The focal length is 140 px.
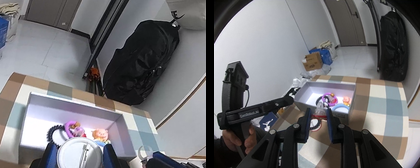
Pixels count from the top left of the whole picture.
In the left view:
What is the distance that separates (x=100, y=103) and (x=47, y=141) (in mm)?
193

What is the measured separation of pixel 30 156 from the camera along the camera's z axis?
0.464ft

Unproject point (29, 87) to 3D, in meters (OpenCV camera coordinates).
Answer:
(-0.165, 0.003, 0.285)

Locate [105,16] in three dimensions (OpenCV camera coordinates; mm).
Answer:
(77, -1070, 2018)

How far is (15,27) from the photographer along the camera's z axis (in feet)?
3.967

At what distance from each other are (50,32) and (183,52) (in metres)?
1.890

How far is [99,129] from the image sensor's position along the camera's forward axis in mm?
265

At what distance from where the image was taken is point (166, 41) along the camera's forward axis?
492mm

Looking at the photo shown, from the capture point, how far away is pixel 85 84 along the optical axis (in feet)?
3.964

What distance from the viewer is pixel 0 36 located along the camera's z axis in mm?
927

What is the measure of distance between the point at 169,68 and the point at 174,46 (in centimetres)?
10.0

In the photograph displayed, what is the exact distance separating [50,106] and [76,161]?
13.7 cm

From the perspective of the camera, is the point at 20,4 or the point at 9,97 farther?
the point at 20,4

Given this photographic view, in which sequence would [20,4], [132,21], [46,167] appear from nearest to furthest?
[46,167]
[132,21]
[20,4]

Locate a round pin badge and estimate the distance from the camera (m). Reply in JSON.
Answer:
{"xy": [80, 158], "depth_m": 0.108}

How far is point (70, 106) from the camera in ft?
0.759

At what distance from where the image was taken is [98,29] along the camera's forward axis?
2.155 meters

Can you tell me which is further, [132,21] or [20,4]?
[20,4]
